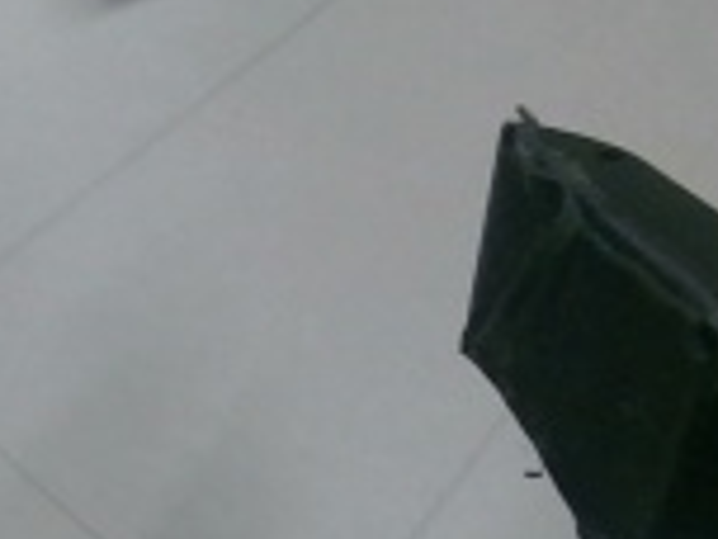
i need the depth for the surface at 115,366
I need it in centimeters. I'd say 18.7 centimeters.
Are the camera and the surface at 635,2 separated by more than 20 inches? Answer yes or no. No.
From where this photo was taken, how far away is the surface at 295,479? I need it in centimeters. Roughly 18.3 centimeters from the viewpoint.
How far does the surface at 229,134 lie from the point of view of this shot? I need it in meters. It's 0.229 meters away.
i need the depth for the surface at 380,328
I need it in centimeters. Roughly 20.7 centimeters.
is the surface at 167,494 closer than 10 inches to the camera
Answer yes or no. Yes.
